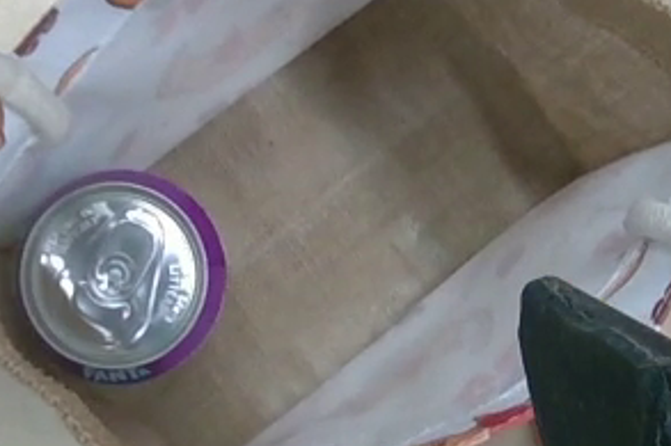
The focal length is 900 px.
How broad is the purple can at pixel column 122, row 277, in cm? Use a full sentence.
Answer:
The real-world width of the purple can at pixel column 122, row 277 is close to 5.9 centimetres.
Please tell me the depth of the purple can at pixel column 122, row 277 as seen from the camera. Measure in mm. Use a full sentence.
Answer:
The range from the camera to the purple can at pixel column 122, row 277 is 258 millimetres.
